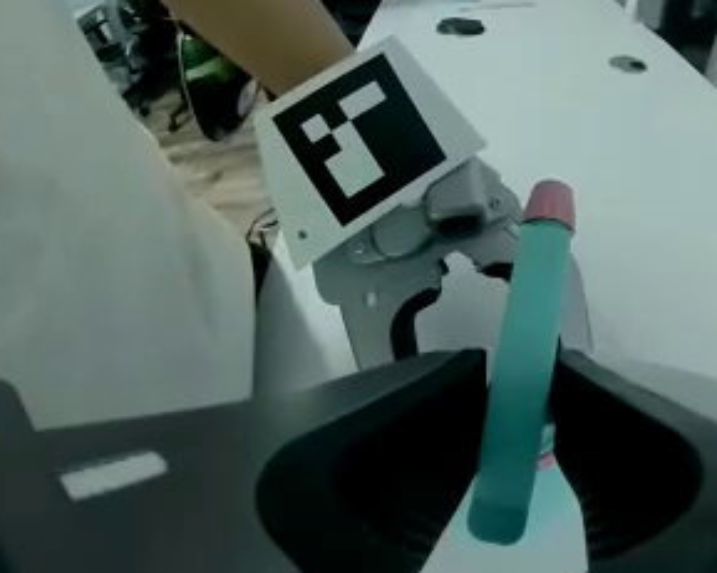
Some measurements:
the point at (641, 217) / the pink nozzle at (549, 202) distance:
11.0 inches.
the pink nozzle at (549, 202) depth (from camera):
3.9 inches.
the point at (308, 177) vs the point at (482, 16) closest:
The point at (308, 177).
